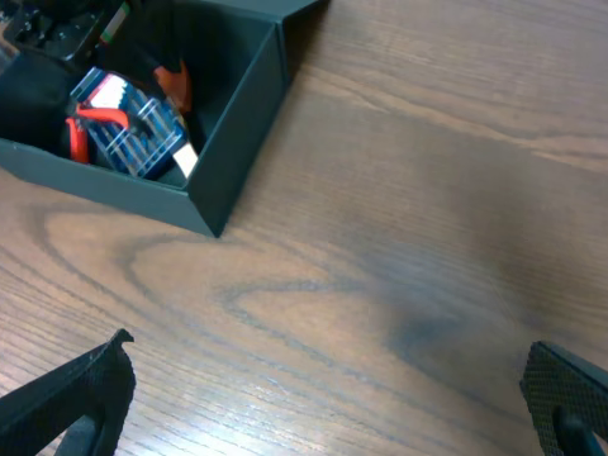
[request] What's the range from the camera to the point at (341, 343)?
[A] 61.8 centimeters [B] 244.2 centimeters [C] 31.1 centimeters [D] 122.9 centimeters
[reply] [C] 31.1 centimeters
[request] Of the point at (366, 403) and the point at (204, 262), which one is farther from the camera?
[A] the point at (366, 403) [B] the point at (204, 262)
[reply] [B] the point at (204, 262)
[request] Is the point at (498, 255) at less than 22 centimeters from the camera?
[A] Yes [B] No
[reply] [B] No
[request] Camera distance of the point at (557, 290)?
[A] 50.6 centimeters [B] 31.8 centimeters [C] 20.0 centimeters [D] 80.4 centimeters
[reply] [B] 31.8 centimeters
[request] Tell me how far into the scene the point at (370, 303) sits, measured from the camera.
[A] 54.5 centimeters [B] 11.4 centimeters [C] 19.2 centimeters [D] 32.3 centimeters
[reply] [D] 32.3 centimeters
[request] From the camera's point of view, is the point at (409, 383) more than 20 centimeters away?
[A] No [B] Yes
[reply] [B] Yes
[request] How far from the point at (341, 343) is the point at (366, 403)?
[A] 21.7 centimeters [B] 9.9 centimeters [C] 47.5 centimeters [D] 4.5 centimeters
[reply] [D] 4.5 centimeters
